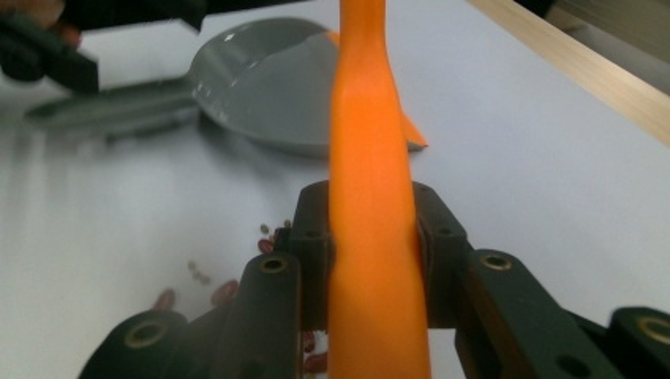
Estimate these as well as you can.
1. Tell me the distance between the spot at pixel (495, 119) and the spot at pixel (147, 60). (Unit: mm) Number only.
319
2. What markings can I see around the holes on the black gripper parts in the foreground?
The holes are ringed with brass-coloured circles.
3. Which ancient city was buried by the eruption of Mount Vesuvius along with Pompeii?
Herculaneum was also buried when Mount Vesuvius erupted in 79 AD.
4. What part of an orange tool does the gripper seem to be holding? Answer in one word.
Handle
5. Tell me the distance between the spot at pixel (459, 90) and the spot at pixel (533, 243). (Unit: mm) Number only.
153
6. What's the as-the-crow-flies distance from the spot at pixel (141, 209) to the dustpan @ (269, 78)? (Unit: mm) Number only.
155
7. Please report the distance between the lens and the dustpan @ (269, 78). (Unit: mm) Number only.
303
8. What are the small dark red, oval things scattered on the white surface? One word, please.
Beans
